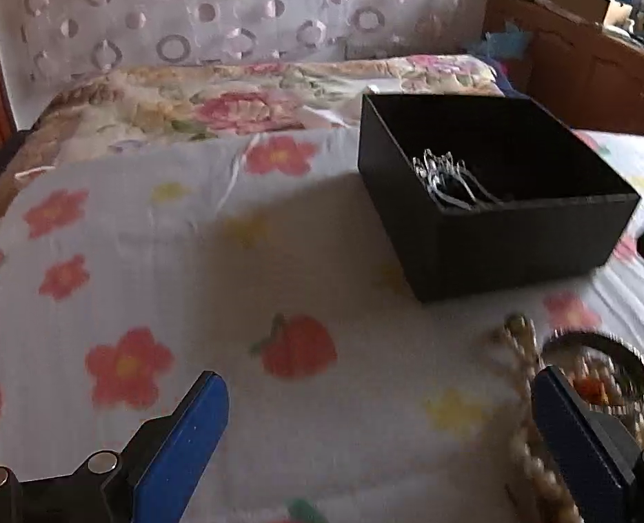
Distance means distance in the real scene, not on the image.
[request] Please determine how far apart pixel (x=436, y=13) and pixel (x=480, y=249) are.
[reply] roughly 2.088 m
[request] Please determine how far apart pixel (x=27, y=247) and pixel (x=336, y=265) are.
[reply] roughly 0.202 m
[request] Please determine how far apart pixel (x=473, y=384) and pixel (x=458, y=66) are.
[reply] roughly 1.287 m
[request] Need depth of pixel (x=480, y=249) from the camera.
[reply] Pixel (x=480, y=249) sits about 0.178 m away.
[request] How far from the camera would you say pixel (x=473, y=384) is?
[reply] Depth: 0.168 m.
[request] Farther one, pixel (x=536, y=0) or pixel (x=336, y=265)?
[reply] I'd go with pixel (x=536, y=0).
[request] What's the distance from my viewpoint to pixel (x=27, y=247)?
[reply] Around 0.229 m.
